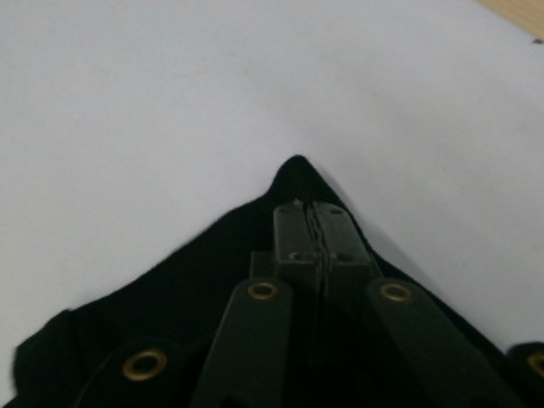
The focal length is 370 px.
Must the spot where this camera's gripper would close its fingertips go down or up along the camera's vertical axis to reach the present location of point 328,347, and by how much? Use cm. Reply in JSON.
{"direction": "down", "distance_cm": 2.4}

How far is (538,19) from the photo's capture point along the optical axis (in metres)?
0.170

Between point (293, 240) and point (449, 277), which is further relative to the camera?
point (449, 277)

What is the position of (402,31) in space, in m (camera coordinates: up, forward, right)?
(0.070, 0.148, 0.052)

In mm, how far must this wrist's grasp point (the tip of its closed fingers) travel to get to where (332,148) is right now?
34

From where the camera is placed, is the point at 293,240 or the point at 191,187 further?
the point at 191,187

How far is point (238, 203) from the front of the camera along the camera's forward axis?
0.119 meters

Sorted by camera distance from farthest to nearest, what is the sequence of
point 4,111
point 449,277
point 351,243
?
point 4,111, point 449,277, point 351,243

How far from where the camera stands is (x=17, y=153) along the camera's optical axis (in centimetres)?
14.7

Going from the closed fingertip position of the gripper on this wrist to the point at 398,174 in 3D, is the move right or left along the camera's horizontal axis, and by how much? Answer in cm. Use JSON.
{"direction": "right", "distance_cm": 3.4}

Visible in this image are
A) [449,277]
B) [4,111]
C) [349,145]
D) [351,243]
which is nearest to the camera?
[351,243]

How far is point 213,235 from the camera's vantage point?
9.8cm

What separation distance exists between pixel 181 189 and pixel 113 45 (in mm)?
86

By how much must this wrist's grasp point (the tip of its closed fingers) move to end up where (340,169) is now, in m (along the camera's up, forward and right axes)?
(0.018, 0.014, 0.015)

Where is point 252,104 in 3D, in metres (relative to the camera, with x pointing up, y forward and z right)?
(0.038, 0.142, -0.007)

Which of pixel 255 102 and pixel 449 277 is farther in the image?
pixel 255 102

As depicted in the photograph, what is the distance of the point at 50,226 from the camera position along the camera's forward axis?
0.429 feet

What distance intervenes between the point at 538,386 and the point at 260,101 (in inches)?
4.71

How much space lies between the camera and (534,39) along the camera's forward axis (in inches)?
5.44

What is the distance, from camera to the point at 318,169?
0.122 m

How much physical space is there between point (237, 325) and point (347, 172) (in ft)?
0.256

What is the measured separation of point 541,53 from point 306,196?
0.359ft

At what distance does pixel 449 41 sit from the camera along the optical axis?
14.3cm

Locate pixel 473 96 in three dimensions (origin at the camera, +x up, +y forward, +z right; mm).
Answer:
(39, 131, 72)

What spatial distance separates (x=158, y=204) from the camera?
0.423 ft

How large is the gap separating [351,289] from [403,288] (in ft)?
0.036
